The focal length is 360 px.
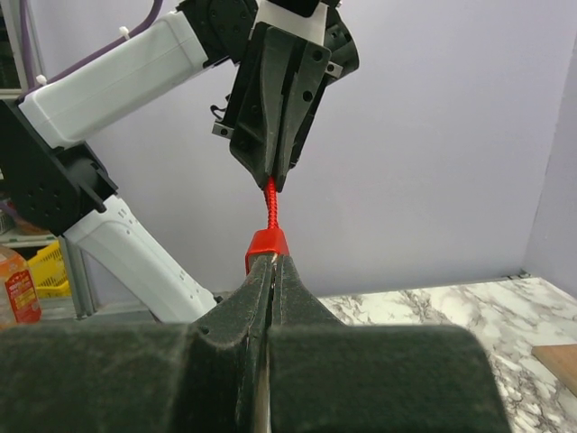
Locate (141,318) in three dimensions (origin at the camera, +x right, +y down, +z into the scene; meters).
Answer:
(-0.297, 0.199, 0.698)

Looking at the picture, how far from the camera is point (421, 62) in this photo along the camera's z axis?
0.693 metres

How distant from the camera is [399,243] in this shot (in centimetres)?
82.6

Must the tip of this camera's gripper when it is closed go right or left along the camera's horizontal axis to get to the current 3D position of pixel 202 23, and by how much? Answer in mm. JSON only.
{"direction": "left", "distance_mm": 73}

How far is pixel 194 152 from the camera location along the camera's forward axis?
2.210 feet

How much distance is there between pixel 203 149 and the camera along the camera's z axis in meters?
0.675

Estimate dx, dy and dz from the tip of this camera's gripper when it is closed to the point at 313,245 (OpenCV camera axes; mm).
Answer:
(56, 41, 638)

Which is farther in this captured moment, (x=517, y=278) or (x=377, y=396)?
(x=517, y=278)

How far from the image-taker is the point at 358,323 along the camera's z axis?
69.1cm

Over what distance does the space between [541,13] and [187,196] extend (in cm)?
79.7

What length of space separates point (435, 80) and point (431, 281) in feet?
1.550

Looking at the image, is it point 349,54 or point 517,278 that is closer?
point 349,54

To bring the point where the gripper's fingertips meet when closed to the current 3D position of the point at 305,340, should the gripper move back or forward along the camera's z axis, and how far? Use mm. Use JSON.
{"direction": "back", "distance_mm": 116}

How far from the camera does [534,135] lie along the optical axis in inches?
31.30

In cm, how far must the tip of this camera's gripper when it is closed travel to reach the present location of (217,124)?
18.4

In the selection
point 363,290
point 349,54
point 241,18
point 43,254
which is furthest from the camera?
point 43,254

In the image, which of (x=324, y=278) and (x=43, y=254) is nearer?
(x=324, y=278)

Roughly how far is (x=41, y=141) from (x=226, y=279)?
1.643ft

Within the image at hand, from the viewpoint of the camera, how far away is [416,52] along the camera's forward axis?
68.6cm

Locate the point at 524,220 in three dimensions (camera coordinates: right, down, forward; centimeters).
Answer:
(58.0, 0.5, 87.1)

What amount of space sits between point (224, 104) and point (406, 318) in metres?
0.543

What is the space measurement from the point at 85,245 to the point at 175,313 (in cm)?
13.2

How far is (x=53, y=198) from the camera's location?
1.144 ft

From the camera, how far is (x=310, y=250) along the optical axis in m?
0.790

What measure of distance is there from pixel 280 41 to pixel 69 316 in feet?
2.292

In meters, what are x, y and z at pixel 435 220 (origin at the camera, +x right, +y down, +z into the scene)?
(0.336, 0.005, 0.823)

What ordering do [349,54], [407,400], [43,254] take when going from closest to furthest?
[407,400] < [349,54] < [43,254]
